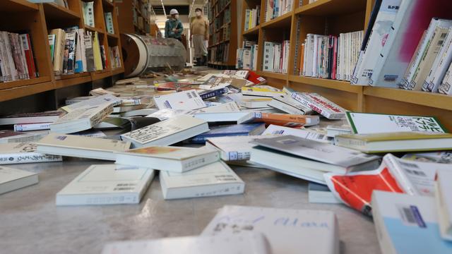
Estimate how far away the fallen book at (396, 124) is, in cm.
107.2
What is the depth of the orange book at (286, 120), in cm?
130.9
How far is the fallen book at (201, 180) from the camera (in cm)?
72.7
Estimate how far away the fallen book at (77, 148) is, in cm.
93.7
